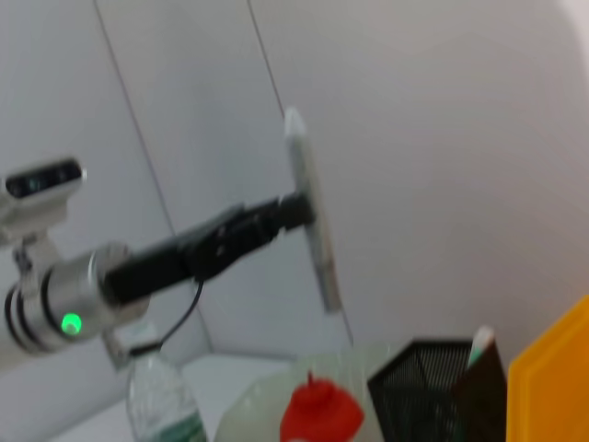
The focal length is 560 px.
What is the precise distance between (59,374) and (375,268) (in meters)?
0.555

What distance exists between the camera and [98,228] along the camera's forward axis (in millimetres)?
948

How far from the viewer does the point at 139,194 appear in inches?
39.43

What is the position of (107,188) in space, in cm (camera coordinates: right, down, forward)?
(-33.3, -5.8, 96.5)

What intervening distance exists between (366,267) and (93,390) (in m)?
0.534

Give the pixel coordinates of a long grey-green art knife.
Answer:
(319, 241)

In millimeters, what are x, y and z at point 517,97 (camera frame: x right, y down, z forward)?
(186, -107, 483)

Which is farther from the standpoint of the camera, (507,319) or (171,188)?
(171,188)

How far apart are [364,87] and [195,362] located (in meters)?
0.625

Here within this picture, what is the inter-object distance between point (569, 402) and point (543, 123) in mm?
231

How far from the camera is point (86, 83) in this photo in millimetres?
961

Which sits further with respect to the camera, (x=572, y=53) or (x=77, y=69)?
(x=77, y=69)

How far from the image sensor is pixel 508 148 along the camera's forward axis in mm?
502

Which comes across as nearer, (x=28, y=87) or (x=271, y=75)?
(x=271, y=75)

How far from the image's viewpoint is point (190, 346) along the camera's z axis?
1030 millimetres

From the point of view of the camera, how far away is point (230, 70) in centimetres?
75.8

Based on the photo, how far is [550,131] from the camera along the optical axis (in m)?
0.471

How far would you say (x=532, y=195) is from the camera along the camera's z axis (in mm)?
499
